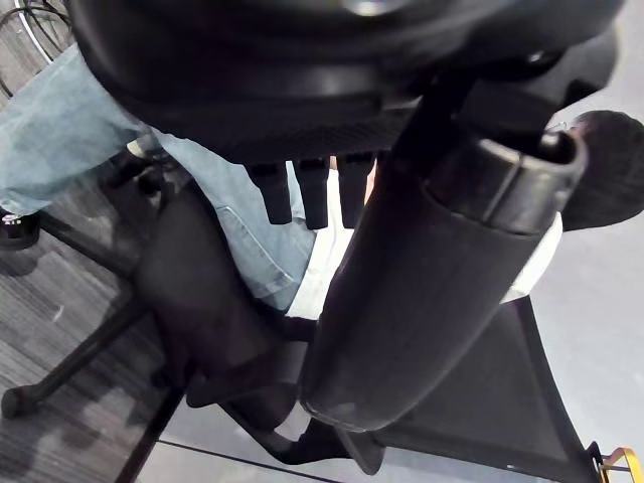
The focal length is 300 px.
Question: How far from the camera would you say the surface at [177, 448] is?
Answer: About 756 mm.

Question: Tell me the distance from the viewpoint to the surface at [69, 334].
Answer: About 705 mm.

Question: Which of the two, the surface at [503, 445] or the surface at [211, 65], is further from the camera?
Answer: The surface at [503, 445].

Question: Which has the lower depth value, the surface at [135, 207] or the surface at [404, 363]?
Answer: The surface at [404, 363].

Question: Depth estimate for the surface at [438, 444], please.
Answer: About 521 mm.

